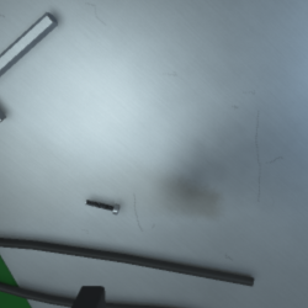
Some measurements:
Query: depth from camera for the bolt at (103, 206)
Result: about 25.7 cm
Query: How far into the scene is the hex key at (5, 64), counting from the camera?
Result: about 23.8 cm
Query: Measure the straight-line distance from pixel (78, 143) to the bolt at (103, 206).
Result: about 3.5 cm
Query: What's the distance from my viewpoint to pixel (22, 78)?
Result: about 24.6 cm
